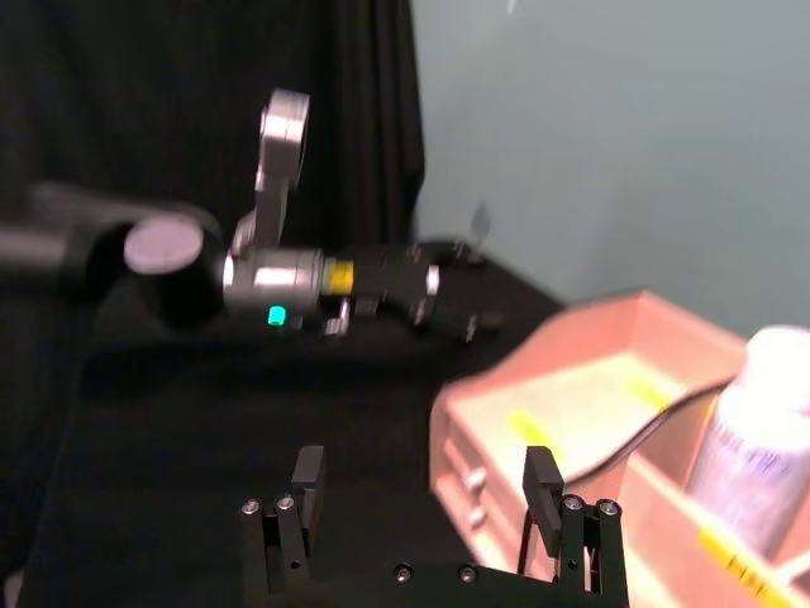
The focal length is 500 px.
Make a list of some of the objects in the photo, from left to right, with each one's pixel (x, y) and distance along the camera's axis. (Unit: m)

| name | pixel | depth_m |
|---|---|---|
| black curtain | [160, 99] | 0.835 |
| pink desktop organizer | [590, 375] | 0.387 |
| white bottle | [752, 469] | 0.227 |

